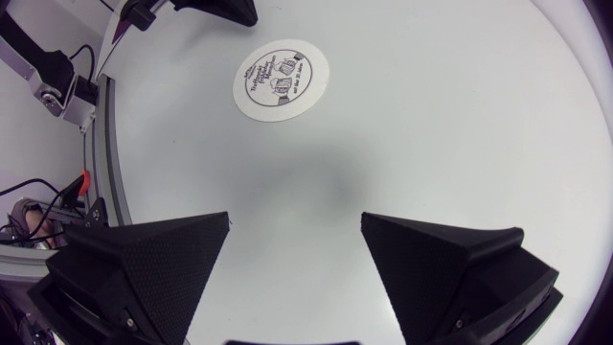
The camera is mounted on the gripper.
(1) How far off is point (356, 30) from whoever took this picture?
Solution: 20.2 centimetres.
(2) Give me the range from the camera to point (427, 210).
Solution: 15.2 centimetres.
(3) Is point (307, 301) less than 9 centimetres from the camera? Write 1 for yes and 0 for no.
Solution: 0
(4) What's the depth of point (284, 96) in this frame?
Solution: 20.1 centimetres.
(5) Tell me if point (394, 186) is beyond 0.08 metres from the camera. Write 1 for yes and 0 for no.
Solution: 1
